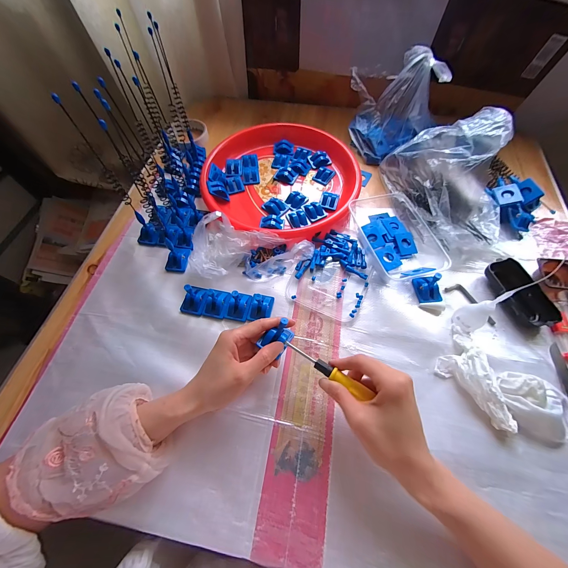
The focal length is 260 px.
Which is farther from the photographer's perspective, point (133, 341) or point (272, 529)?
point (133, 341)

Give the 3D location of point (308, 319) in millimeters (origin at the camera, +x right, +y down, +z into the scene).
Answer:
(37, 55, 391)

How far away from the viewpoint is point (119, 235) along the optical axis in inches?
18.59

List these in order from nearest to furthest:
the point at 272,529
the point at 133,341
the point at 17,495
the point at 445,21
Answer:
the point at 17,495 < the point at 272,529 < the point at 133,341 < the point at 445,21

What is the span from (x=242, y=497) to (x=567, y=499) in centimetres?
36.9

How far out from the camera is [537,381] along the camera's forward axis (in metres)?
0.32

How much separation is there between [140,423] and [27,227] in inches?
43.46

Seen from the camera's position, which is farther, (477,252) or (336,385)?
(477,252)

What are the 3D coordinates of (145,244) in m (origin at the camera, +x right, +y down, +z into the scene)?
(-0.247, -0.071, 0.460)

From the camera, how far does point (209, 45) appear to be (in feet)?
1.88

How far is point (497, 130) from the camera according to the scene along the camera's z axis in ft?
1.24

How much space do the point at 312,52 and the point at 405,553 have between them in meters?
0.89

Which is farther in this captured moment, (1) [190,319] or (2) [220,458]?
(1) [190,319]

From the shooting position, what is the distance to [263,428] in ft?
1.06

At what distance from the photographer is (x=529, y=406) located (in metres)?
0.31

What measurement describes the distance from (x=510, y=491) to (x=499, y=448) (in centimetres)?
4.1

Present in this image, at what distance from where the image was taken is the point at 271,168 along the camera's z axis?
546 mm

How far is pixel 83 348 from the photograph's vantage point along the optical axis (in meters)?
0.37

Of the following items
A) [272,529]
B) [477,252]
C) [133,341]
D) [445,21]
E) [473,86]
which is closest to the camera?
[272,529]

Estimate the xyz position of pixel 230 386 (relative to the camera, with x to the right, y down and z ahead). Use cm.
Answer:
(-5.9, 11.2, 28.1)

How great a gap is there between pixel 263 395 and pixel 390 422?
6.41 inches

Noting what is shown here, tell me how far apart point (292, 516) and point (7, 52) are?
1.25 meters

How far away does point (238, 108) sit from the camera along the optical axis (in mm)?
653
